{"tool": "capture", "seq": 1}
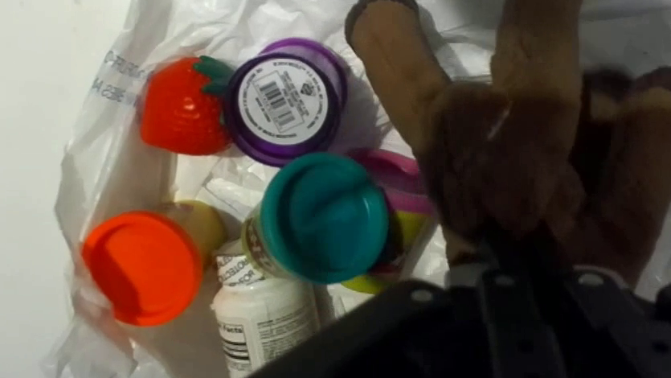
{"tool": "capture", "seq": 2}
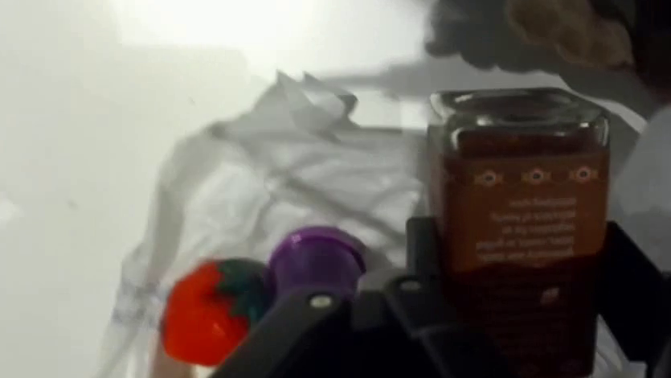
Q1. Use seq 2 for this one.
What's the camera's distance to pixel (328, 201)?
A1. 26.4 centimeters

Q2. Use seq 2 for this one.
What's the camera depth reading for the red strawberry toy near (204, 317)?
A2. 25.8 centimeters

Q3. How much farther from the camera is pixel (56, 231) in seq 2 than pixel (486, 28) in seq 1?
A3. 4.7 centimeters

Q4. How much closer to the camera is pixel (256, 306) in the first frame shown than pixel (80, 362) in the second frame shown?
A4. 4.4 centimeters

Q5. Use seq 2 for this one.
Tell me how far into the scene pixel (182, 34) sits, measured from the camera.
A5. 26.6 centimeters

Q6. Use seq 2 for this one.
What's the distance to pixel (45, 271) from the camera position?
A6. 30.5 centimeters

